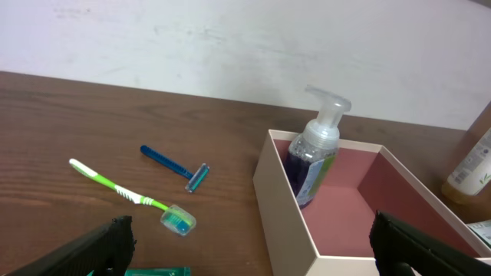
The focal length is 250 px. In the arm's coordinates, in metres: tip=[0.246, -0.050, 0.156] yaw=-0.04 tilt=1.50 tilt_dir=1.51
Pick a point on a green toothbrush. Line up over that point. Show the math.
Green toothbrush: pixel (178, 219)
Going straight down, the gripper lands: below the image
Offset right in the image: about -0.039 m
Offset up in the image: about 0.136 m
Image right, in the arm's axes = (cos(yaw), sin(yaw)) = (cos(-0.04), sin(-0.04)) = (0.999, -0.040)
Image up, in the arm's axes = (-sin(yaw), cos(yaw)) = (0.040, 0.999)
Move = offset right * image right + offset up * image up = -0.039 * (0.999, -0.040) + 0.136 * (0.040, 0.999) = (-0.034, 0.137) m
Goal = tip + move = (0.246, -0.050) + (-0.034, 0.137) = (0.212, 0.087) m
Length of the move = sqrt((-0.034)^2 + 0.137^2) = 0.141 m
Already lined up (within 0.02 m)? 0.141 >= 0.02, so no
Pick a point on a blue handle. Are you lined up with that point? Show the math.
Blue handle: pixel (146, 149)
Going straight down, the gripper lands: below the image
Offset right in the image: about -0.117 m
Offset up in the image: about 0.255 m
Image right, in the arm's axes = (cos(yaw), sin(yaw)) = (cos(-0.04), sin(-0.04)) = (0.999, -0.040)
Image up, in the arm's axes = (-sin(yaw), cos(yaw)) = (0.040, 0.999)
Move = offset right * image right + offset up * image up = -0.117 * (0.999, -0.040) + 0.255 * (0.040, 0.999) = (-0.107, 0.259) m
Goal = tip + move = (0.246, -0.050) + (-0.107, 0.259) = (0.139, 0.209) m
Length of the move = sqrt((-0.107)^2 + 0.259^2) = 0.280 m
Lined up (within 0.02 m)? 0.280 >= 0.02, so no
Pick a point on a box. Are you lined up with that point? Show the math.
Box: pixel (330, 244)
Going straight down, the gripper lands: below the image
Offset right in the image: about 0.154 m
Offset up in the image: about 0.141 m
Image right, in the arm's axes = (cos(yaw), sin(yaw)) = (cos(-0.04), sin(-0.04)) = (0.999, -0.040)
Image up, in the arm's axes = (-sin(yaw), cos(yaw)) = (0.040, 0.999)
Move = offset right * image right + offset up * image up = 0.154 * (0.999, -0.040) + 0.141 * (0.040, 0.999) = (0.159, 0.135) m
Goal = tip + move = (0.246, -0.050) + (0.159, 0.135) = (0.405, 0.085) m
Length of the move = sqrt(0.159^2 + 0.135^2) = 0.209 m
Lined up (within 0.02 m)? 0.209 >= 0.02, so no
